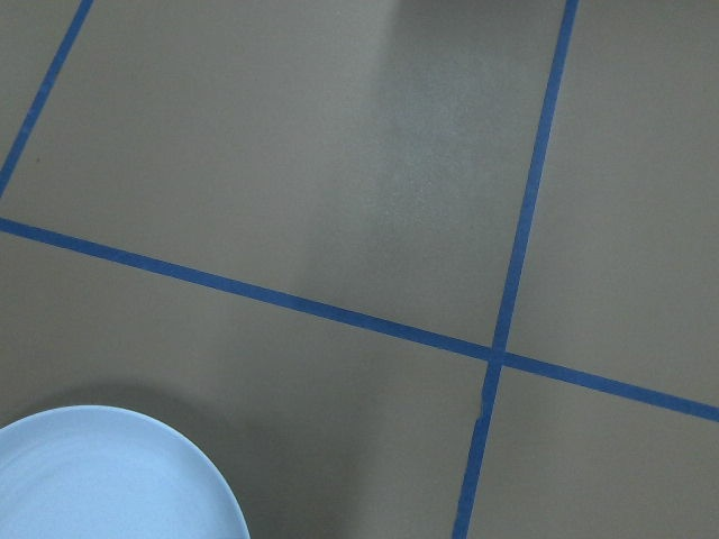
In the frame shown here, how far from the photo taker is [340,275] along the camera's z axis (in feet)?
1.272

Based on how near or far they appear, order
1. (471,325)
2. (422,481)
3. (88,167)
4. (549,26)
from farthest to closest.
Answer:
(549,26)
(88,167)
(471,325)
(422,481)

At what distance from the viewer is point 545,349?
1.231 feet

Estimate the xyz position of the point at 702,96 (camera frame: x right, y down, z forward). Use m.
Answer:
(0.278, -0.140, 0.421)

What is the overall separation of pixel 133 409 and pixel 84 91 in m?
0.258

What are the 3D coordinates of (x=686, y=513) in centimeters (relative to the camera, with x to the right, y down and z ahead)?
(22.2, 16.8, 35.1)

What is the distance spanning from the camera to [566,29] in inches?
17.13

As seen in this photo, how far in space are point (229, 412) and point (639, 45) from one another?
439 millimetres

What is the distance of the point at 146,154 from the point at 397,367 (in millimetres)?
256

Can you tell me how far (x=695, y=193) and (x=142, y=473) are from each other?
45.8 cm

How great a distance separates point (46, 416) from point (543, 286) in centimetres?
35.7

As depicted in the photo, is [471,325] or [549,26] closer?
[471,325]

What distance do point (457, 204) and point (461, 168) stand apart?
30 millimetres

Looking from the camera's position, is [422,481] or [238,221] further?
[238,221]

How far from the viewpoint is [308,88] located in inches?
16.64

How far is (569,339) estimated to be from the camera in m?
0.377

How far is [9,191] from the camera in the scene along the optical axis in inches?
15.88

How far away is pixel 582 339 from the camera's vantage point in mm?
377

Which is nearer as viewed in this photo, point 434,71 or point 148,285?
point 148,285

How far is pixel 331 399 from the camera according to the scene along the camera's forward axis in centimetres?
36.9

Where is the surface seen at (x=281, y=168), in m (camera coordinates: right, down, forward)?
(-0.062, -0.077, 0.407)

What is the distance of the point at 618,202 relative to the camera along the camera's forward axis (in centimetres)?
40.0

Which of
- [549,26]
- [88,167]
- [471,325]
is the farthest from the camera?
[549,26]
